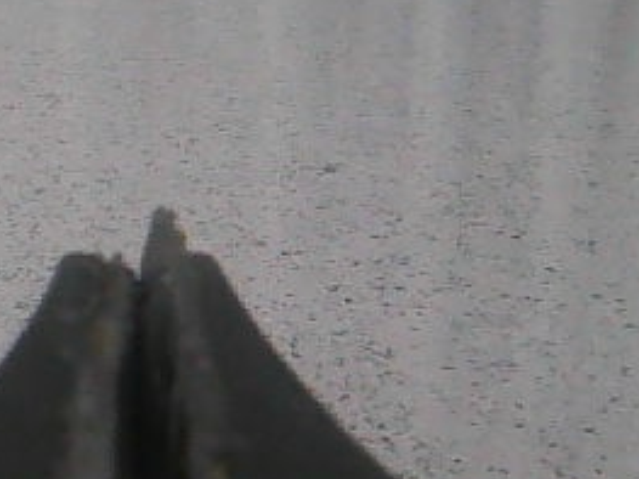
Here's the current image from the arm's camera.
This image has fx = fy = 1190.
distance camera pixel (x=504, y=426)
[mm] 305 mm
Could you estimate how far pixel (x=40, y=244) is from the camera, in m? 0.376 m
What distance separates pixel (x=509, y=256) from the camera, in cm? 38.7 cm
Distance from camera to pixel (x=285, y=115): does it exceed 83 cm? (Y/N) N
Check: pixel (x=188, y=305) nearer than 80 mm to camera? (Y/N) N
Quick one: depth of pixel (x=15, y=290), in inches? 13.8 in
